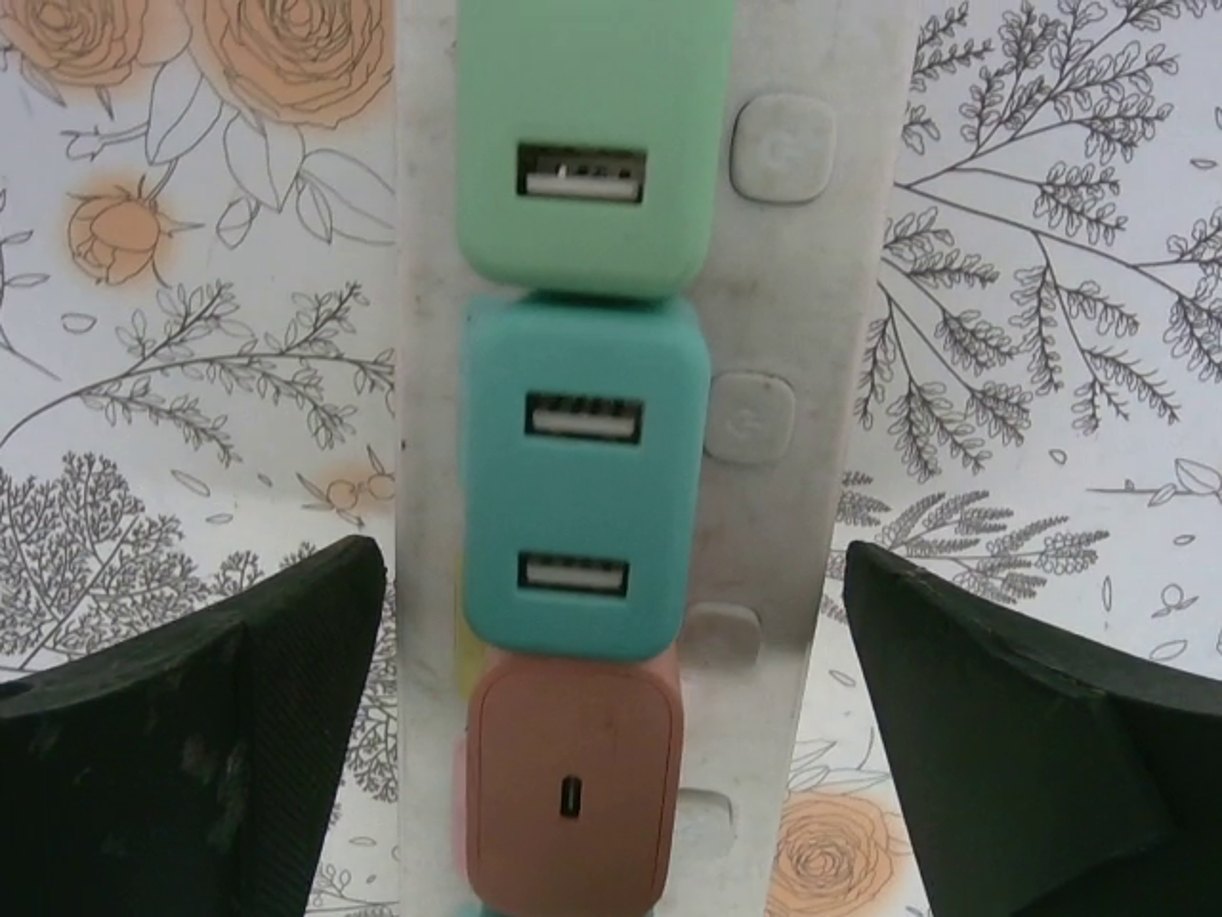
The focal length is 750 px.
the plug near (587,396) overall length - 4.0 cm
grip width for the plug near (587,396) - 2.5 cm
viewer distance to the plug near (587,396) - 7.9 cm
